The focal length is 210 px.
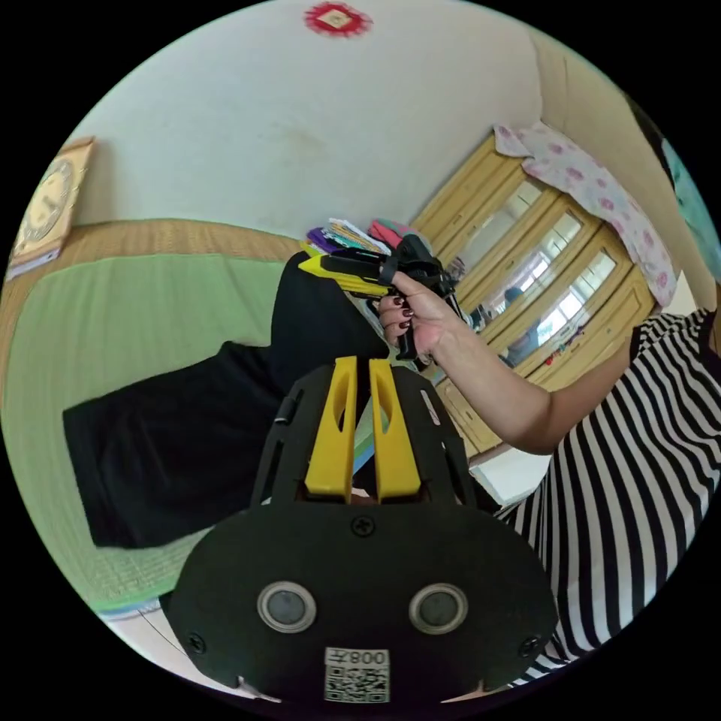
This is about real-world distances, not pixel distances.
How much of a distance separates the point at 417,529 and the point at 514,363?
1.802 m

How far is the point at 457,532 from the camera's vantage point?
0.044m

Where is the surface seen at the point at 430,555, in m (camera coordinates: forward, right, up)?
(0.040, 0.017, -0.047)

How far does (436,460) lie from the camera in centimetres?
7.0

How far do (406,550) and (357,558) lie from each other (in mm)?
12

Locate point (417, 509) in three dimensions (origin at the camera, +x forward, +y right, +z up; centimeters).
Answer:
(5.1, 1.5, -3.9)

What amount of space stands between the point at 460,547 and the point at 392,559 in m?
0.018

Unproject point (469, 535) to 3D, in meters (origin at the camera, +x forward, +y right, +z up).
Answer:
(0.043, 0.028, -0.045)

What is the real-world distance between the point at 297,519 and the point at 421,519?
0.034m

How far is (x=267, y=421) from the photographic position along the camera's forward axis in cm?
33.7

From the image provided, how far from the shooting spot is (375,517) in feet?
0.163

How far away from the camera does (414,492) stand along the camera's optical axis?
0.204 feet

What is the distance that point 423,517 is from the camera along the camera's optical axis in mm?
49

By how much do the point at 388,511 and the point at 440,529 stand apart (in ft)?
0.050

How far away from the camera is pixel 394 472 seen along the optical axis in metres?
0.067

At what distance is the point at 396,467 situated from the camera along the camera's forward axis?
6.9 cm

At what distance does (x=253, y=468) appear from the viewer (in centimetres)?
27.1
